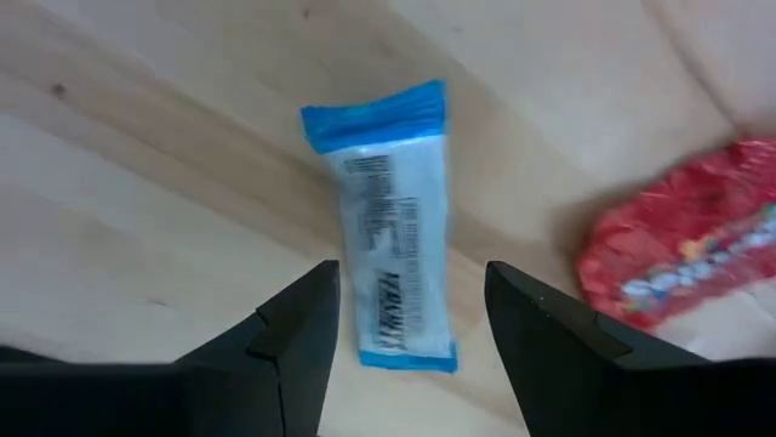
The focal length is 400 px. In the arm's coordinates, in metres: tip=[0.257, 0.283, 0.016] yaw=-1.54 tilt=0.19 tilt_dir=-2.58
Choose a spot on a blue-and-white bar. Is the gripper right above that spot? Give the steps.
Blue-and-white bar: pixel (394, 225)
Spot straight below the gripper: (424, 283)
Error right in the picture ~ -0.008 m
Error up in the picture ~ 0.017 m
Picture right, in the arm's axes = (cos(yaw), sin(yaw)) = (cos(-1.54), sin(-1.54)) = (0.031, -1.000)
Picture up, in the arm's axes = (-sin(yaw), cos(yaw)) = (1.000, 0.031)
Move = error right * picture right + error up * picture up = -0.008 * (0.031, -1.000) + 0.017 * (1.000, 0.031) = (0.017, 0.009) m
New position = tip + move = (0.257, 0.283) + (0.017, 0.009) = (0.274, 0.292) m
Distance to move = sqrt(0.017**2 + 0.009**2) = 0.019 m
Lined up (within 0.02 m)? 0.019 < 0.02, so yes
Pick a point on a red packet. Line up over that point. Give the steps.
Red packet: pixel (685, 254)
Spot straight below the gripper: (424, 283)
Error right in the picture ~ 0.090 m
Error up in the picture ~ -0.006 m (as if seen from straight overhead; perspective puts the point's pixel above the landing spot)
Picture right, in the arm's axes = (cos(yaw), sin(yaw)) = (cos(-1.54), sin(-1.54)) = (0.031, -1.000)
Picture up, in the arm's axes = (-sin(yaw), cos(yaw)) = (1.000, 0.031)
Move = error right * picture right + error up * picture up = 0.090 * (0.031, -1.000) + (-0.006) * (1.000, 0.031) = (-0.003, -0.090) m
New position = tip + move = (0.257, 0.283) + (-0.003, -0.090) = (0.254, 0.193) m
Distance to move = sqrt((-0.003)**2 + (-0.090)**2) = 0.090 m
Lined up to begin with (within 0.02 m)? 0.090 >= 0.02, so no
